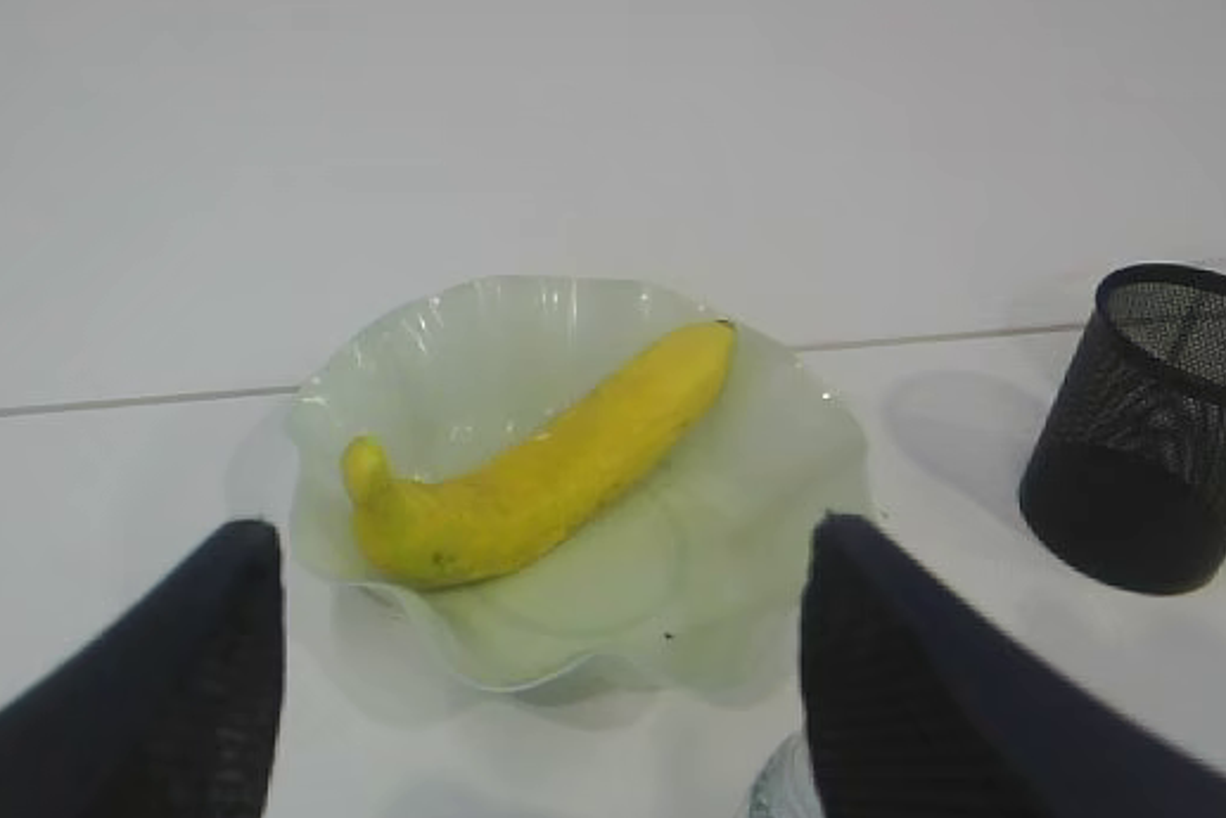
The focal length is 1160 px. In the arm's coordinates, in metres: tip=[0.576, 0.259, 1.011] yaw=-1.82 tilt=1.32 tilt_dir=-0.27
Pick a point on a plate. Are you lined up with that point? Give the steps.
Plate: at (757, 473)
Going straight down, the gripper lands: below the image
Gap right in the image ~ 0.113 m
Gap up in the image ~ 0.265 m
Image right, in the arm's axes = (cos(yaw), sin(yaw)) = (cos(-1.82), sin(-1.82)) = (-0.247, -0.969)
Image up, in the arm's axes = (-sin(yaw), cos(yaw)) = (0.969, -0.247)
Move = gap right * image right + gap up * image up = 0.113 * (-0.247, -0.969) + 0.265 * (0.969, -0.247) = (0.229, -0.175) m
New position = tip + move = (0.576, 0.259) + (0.229, -0.175) = (0.805, 0.084) m
Length of the move = sqrt(0.229**2 + (-0.175)**2) = 0.288 m
Lined up (within 0.02 m)? 0.288 >= 0.02, so no
